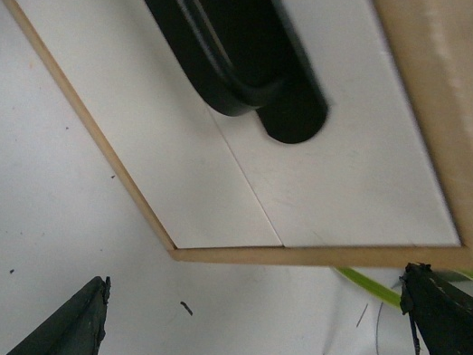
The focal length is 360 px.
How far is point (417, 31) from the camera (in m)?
0.099
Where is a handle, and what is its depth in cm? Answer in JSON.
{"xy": [237, 49], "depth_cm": 11.0}
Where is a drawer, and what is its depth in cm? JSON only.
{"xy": [354, 176], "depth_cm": 13.5}
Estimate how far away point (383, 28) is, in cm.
10.3
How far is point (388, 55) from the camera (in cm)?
10.6
